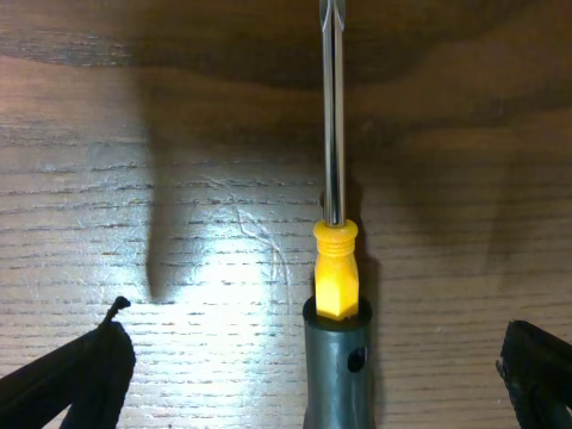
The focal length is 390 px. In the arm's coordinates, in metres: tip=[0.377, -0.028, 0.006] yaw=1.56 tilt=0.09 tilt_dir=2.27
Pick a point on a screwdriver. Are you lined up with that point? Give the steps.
Screwdriver: at (336, 311)
Going straight down, the gripper lands at: (312, 348)
Error right in the image ≈ 0.006 m
Error up in the image ≈ 0.010 m
Image right, in the arm's axes = (cos(yaw), sin(yaw)) = (cos(1.56), sin(1.56)) = (0.011, 1.000)
Image up, in the arm's axes = (-sin(yaw), cos(yaw)) = (-1.000, 0.011)
Move = error right × image right + error up × image up = 0.006 × (0.011, 1.000) + 0.010 × (-1.000, 0.011) = (-0.010, 0.006) m
Goal = tip + move = (0.377, -0.028) + (-0.010, 0.006) = (0.367, -0.022) m
Distance to move = √((-0.010)² + 0.006²) = 0.012 m
Lined up (within 0.02 m)? 0.012 < 0.02, so yes
